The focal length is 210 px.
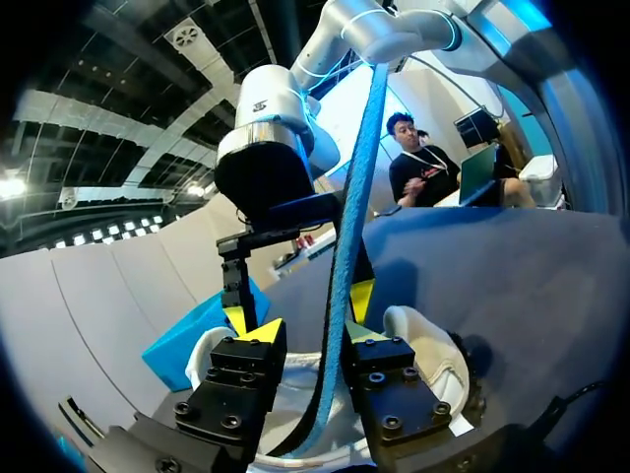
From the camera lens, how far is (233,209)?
8.011 ft

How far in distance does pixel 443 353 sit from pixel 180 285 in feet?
8.34

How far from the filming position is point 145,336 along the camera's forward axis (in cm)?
124.7

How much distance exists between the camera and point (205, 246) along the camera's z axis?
2.37m

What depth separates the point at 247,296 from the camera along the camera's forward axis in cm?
17.4

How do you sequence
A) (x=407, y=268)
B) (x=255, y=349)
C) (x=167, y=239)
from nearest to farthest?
(x=255, y=349), (x=407, y=268), (x=167, y=239)

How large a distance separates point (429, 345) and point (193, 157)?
7.29 meters

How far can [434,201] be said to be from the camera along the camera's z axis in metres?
1.13

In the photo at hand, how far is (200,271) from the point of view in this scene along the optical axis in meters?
2.25

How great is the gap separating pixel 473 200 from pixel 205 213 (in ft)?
9.19

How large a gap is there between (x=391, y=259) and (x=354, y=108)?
64.19 inches

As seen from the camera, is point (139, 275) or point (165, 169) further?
point (165, 169)

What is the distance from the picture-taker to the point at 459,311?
7.64 inches

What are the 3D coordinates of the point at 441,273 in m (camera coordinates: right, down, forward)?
(0.206, 0.052, 0.287)

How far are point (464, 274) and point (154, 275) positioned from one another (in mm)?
2453

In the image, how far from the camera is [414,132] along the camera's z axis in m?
1.12

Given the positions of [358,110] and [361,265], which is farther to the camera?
[358,110]

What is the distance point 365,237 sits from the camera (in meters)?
0.78

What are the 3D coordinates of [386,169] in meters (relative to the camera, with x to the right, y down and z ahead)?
(0.698, -0.679, 1.819)

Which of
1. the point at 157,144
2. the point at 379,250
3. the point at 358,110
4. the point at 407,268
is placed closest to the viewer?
the point at 407,268

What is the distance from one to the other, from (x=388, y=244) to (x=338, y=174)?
1606 mm

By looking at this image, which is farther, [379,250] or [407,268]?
[379,250]

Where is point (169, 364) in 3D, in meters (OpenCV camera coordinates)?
(-0.354, 0.303, 0.356)
